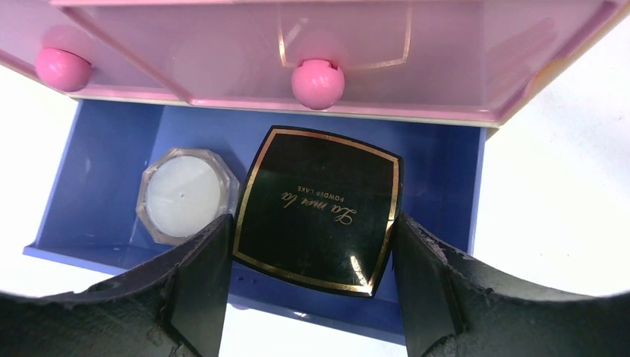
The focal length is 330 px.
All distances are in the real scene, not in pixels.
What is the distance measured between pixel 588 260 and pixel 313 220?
0.27 metres

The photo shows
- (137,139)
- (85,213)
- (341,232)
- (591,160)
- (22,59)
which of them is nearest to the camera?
(341,232)

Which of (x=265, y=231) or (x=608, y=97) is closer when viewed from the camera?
(x=265, y=231)

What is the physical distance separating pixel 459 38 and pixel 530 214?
0.25 metres

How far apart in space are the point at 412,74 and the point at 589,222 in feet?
0.85

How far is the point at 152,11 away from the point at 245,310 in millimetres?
268

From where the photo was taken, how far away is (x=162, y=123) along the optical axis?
0.26 metres

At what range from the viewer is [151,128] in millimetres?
250

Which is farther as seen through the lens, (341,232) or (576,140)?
(576,140)

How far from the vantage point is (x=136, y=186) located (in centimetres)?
24.3

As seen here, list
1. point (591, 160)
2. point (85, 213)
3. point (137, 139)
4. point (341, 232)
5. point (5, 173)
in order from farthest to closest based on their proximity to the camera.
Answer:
point (5, 173), point (591, 160), point (137, 139), point (85, 213), point (341, 232)

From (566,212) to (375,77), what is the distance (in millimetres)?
254

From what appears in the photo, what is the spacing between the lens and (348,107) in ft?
0.49

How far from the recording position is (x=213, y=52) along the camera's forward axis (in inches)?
4.60

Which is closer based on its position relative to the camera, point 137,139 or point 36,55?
point 36,55

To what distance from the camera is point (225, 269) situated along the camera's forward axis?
0.12 metres

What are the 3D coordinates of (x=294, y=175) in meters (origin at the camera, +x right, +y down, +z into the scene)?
(-0.008, -0.001, 0.131)

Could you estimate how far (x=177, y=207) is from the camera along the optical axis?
213 mm

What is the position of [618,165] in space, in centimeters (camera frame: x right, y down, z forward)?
(25.8, -1.1, 27.3)

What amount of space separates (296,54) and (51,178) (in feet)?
1.29

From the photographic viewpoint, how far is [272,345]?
29.4 cm

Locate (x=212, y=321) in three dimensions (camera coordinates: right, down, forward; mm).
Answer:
(-33, 45, 104)

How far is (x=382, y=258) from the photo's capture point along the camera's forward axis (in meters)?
0.12
